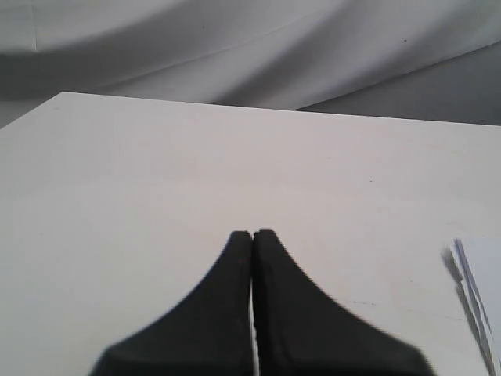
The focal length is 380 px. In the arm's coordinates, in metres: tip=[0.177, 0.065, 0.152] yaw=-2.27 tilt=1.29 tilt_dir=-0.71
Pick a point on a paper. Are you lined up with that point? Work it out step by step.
Paper: pixel (477, 290)
Spot straight below the gripper: below the image
Error right in the image ≈ 0.200 m
Error up in the image ≈ 0.129 m
Image right, in the arm's axes = (cos(yaw), sin(yaw)) = (cos(-2.27), sin(-2.27)) = (-0.644, -0.765)
Image up, in the arm's axes = (-sin(yaw), cos(yaw)) = (0.765, -0.644)
Move = error right × image right + error up × image up = 0.200 × (-0.644, -0.765) + 0.129 × (0.765, -0.644) = (-0.030, -0.236) m
Goal = tip + move = (0.177, 0.065) + (-0.030, -0.236) = (0.147, -0.171) m
Length of the move = √((-0.030)² + (-0.236)²) = 0.238 m
Lined up (within 0.02 m)? 0.238 ≥ 0.02, so no
